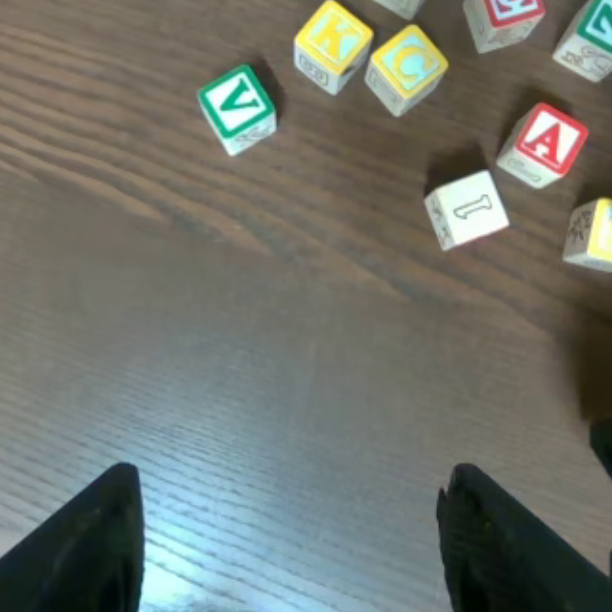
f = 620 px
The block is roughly 1.4 inches across.
